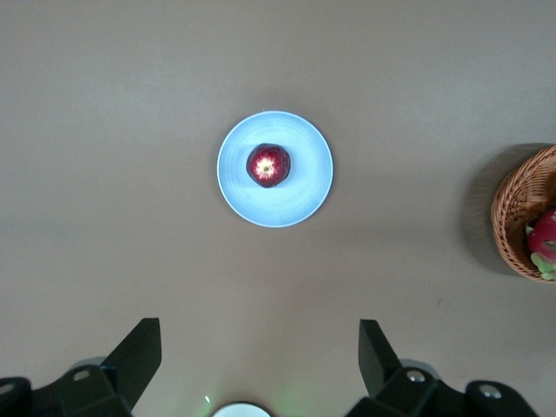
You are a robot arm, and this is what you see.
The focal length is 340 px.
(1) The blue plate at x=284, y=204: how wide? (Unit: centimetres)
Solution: ~19.7 cm.
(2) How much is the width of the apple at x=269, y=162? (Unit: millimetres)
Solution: ~66 mm.
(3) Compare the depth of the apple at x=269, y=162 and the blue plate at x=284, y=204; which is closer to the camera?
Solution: The apple.
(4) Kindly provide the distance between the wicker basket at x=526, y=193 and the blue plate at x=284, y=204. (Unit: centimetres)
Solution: ~42.6 cm.
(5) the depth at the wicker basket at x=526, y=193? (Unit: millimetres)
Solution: ~588 mm.
